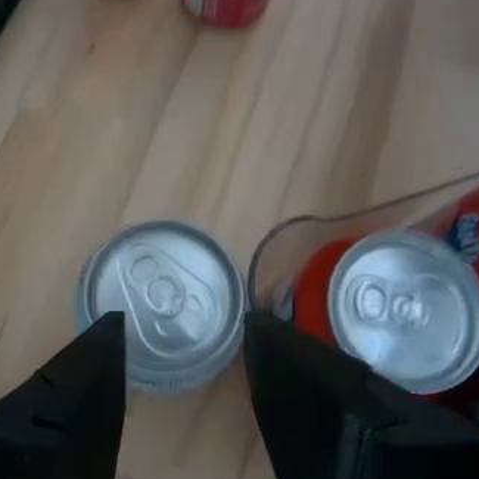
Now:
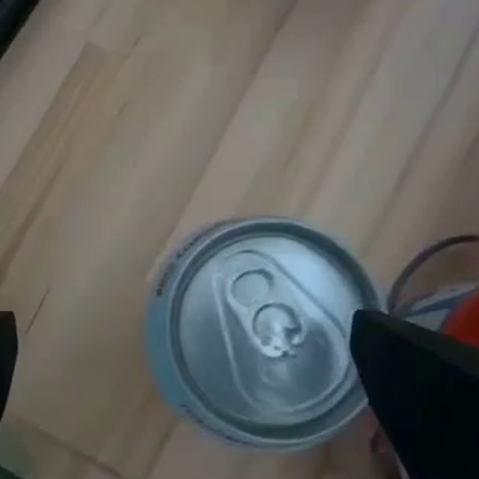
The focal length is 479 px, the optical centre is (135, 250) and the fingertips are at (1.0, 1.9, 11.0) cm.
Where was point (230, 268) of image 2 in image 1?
[128, 257]
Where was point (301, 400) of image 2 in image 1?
[190, 344]
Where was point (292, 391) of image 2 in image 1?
[182, 338]
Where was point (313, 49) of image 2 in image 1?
[206, 90]
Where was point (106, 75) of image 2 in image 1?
[38, 133]
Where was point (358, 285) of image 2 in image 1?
[219, 258]
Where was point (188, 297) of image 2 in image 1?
[100, 282]
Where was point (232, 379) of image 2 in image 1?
[138, 336]
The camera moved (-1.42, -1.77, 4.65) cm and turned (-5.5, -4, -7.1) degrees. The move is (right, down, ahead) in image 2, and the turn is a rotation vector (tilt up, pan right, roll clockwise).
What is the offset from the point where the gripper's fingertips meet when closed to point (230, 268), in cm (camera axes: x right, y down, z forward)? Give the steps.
Match in image 1: (128, 257)
Lens distortion: small
Without the rotation = (128, 257) rotated by (5.5, 4, 7.1) degrees = (163, 212)
Shift in x = 163 - 230 = -67 px
Pixels from centre = 163 - 135 = 28 px
Depth = (focal length * move right - pixels from centre * move ahead) / shift = (479 * (-1.42) - 28 * 4.65) / (-67) = (-680.18 - 130.2) / (-67) = -810.38 / (-67) = 12.1 cm
Right of the camera = (x - centre x) * depth / focal length = (230 - 135) * 12.1 / 479 = 2.4 cm
Down from the camera = (y - centre y) * depth / focal length = (268 - 250) * 12.1 / 479 = 0.5 cm
From the fingertips = (right, down, depth) - fingertips = (2.4, 0.5, 12.1) - (1.0, 1.9, 11.0) = (1.4, -1.4, 1.1) cm
Is that point where the fingertips would close? no
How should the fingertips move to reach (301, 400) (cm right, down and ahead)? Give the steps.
Match in image 1: (190, 344)
Lens distortion: small
Without the rotation = (190, 344) rotated by (5.5, 4, 7.1) degrees = (214, 306)
Shift in y = 306 - 400 = -94 px
Pixels from centre = 306 - 250 = 56 px
Depth = (focal length * move down - pixels from centre * move ahead) / shift = (479 * (-1.77) - 56 * 4.65) / (-94) = (-847.83 - 260.4) / (-94) = -1108.23 / (-94) = 11.8 cm
Right of the camera = (x - centre x) * depth / focal length = (301 - 135) * 11.8 / 479 = 4.1 cm
Down from the camera = (y - centre y) * depth / focal length = (400 - 250) * 11.8 / 479 = 3.7 cm
From the fingertips = (right, down, depth) - fingertips = (4.1, 3.7, 11.8) - (1.0, 1.9, 11.0) = (3.1, 1.8, 0.8) cm
Is that point where the fingertips would close? no
